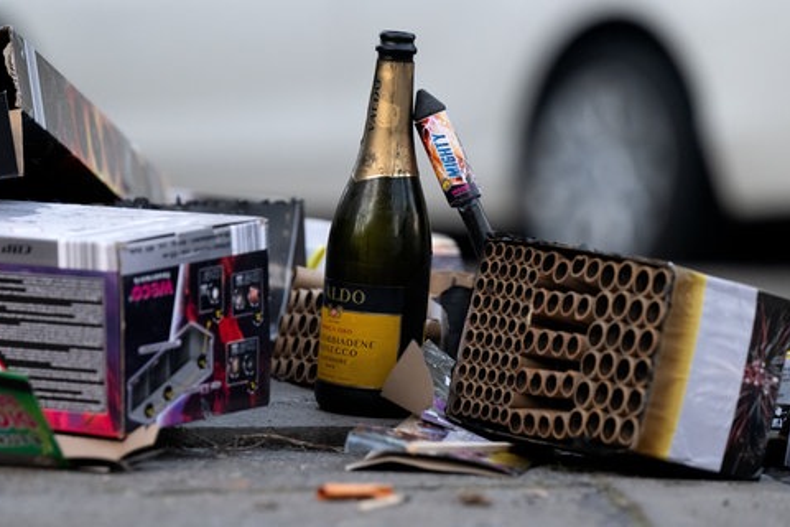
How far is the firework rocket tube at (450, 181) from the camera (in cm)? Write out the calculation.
Edges: (418, 89), (483, 249)
True size ≈ 35.4 cm
Size in pixels = sqrt((483 - 418)^2 + (249 - 89)^2) = 173 px
Focal length ≈ 1530 px
Distance from the camera = focal length * true size / size in pixels = 1530 * 35.4 / 173 = 313.1 cm
